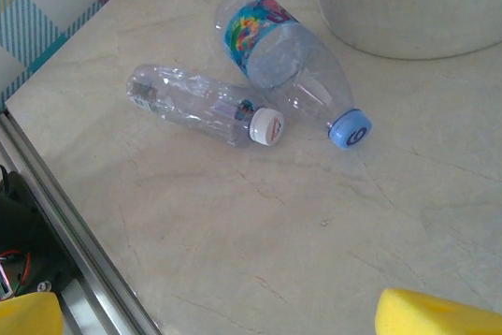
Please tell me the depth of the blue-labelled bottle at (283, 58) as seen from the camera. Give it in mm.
317 mm.
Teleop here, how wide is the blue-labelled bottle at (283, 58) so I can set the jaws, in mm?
67 mm.
